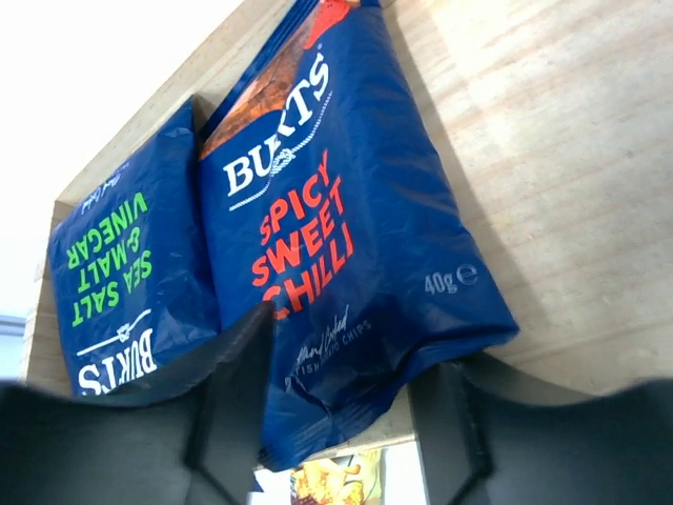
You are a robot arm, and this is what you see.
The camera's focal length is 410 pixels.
Q1. Tell me the distance from the viewpoint to the red-lettered bag located at <337, 210>. Report lengths in centimetres.
A1. 13.5

Q2. Which would the camera see as farther away: the spot at pixel <537, 162> or the spot at pixel <284, 144>?
A2. spot at pixel <284, 144>

Q3. Judge whether the spot at pixel <577, 259> lies more than 8 cm away from the camera.
A3. Yep

